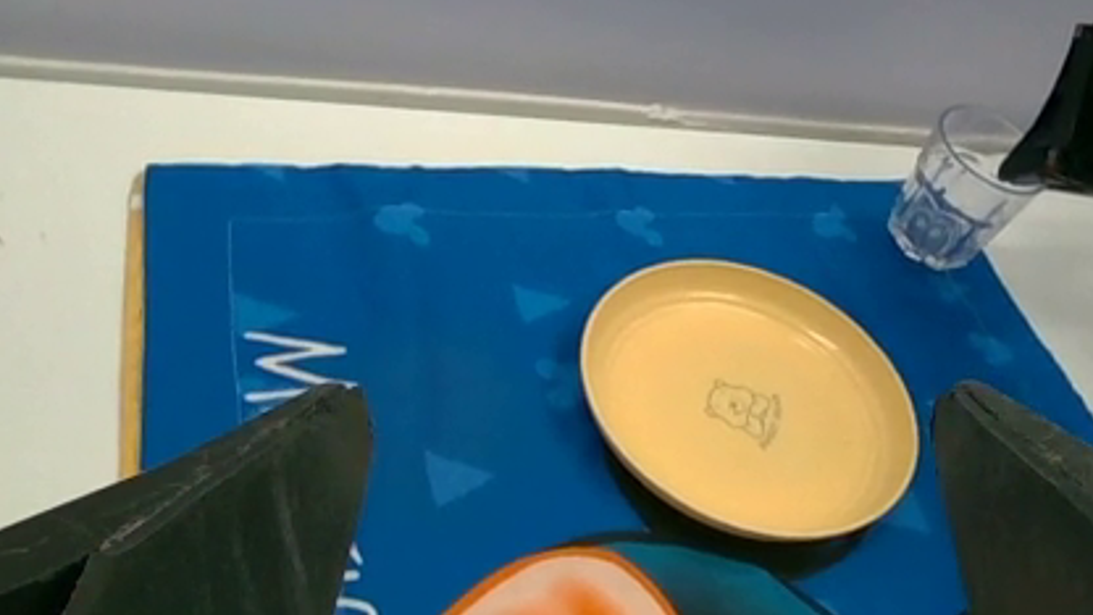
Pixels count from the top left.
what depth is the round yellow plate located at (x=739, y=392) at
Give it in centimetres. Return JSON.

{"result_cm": 59.9}

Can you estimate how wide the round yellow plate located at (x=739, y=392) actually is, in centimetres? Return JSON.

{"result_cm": 19.7}

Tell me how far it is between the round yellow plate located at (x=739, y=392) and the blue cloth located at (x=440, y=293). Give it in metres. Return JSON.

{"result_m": 0.181}

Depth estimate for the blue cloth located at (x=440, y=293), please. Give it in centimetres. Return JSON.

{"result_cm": 58.2}

